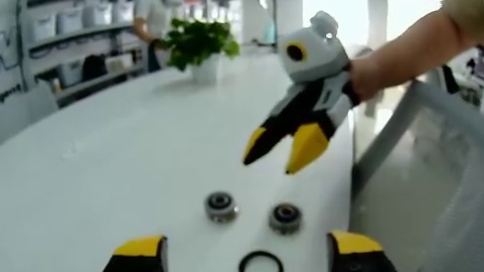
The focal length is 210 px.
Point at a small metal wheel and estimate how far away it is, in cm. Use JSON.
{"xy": [221, 210], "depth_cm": 25.3}
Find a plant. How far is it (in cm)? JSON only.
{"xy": [192, 41], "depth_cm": 78.2}
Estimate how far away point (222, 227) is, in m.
0.25
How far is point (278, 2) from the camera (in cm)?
445.0
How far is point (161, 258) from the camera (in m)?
0.08
